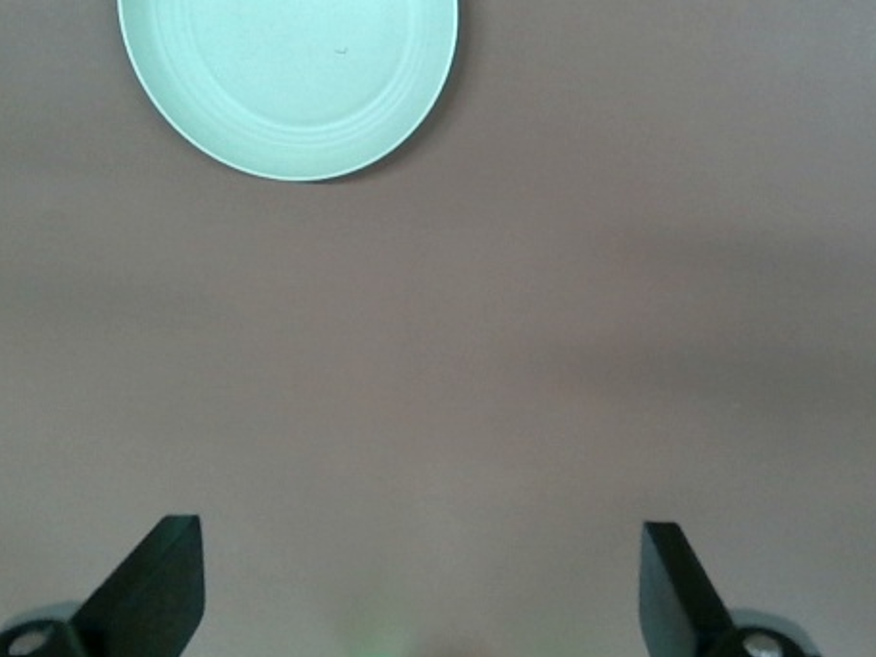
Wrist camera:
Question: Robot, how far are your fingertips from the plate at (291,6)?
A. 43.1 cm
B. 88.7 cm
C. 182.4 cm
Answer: A

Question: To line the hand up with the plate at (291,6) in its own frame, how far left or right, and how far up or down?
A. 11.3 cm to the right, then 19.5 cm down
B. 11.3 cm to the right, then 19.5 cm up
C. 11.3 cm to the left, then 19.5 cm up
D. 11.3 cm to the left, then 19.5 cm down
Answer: C

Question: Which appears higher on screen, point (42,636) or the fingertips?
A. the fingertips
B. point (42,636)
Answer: A

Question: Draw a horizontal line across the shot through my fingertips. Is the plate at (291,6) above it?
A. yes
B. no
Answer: A

